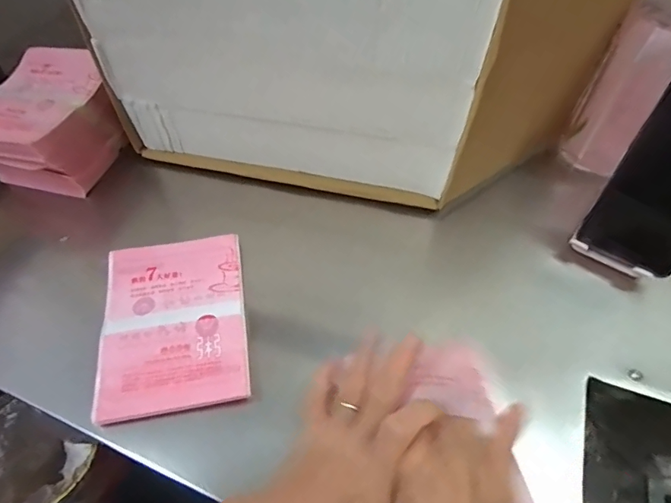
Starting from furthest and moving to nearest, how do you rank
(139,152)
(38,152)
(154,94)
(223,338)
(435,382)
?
(139,152), (154,94), (38,152), (223,338), (435,382)

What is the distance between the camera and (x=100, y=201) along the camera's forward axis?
1.666ft

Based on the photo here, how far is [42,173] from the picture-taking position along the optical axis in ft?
1.484

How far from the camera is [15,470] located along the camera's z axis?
2.354 ft

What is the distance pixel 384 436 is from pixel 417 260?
280 mm

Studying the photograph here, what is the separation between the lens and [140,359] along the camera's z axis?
0.355 meters

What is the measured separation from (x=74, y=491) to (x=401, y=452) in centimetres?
70.3

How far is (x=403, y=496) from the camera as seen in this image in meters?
0.257

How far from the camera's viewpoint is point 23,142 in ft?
1.323

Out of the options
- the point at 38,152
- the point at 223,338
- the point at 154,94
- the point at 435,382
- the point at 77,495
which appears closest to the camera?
the point at 435,382

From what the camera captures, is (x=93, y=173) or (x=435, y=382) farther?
(x=93, y=173)

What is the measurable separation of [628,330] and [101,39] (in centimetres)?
55.4

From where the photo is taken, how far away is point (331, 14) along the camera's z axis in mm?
388

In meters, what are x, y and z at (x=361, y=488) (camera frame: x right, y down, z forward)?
(0.015, 0.141, 0.266)

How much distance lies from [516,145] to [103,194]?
0.463 m

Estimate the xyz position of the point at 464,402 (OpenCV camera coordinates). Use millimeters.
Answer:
(91, 108, 327)

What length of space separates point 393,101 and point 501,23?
18.3 cm

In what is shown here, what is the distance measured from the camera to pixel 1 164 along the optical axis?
0.453 m

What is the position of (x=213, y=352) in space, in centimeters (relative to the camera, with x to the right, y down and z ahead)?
(-10.3, 8.5, 36.3)

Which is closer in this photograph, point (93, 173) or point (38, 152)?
point (38, 152)

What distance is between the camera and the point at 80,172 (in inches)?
18.28

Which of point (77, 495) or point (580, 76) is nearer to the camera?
point (580, 76)

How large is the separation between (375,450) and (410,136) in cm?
37.2
